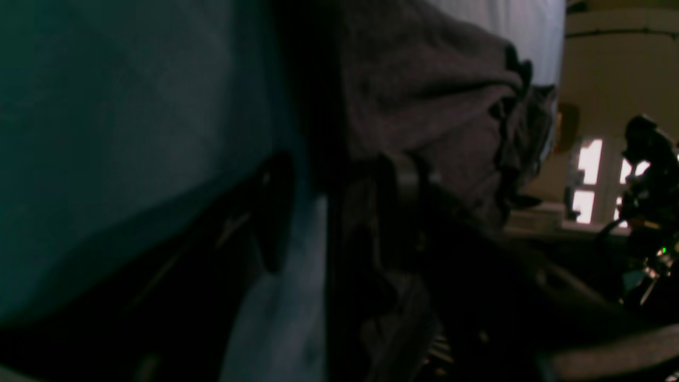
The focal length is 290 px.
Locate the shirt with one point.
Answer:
[424, 95]

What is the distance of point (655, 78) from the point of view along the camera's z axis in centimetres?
154.7

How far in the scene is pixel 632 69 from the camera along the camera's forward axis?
5.212ft

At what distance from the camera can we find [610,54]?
1.630 metres
